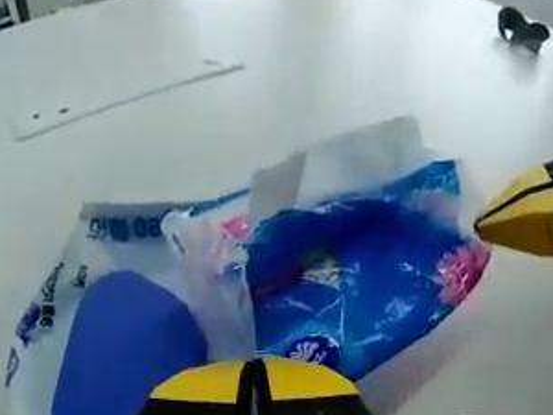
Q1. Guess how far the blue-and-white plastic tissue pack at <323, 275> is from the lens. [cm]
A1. 15.9 cm

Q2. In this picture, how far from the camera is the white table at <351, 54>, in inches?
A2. 21.4 in

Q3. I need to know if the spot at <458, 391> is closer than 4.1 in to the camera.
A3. no

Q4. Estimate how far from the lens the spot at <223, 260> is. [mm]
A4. 136 mm

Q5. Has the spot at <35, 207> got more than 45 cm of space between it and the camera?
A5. no

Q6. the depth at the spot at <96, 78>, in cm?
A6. 43.7 cm

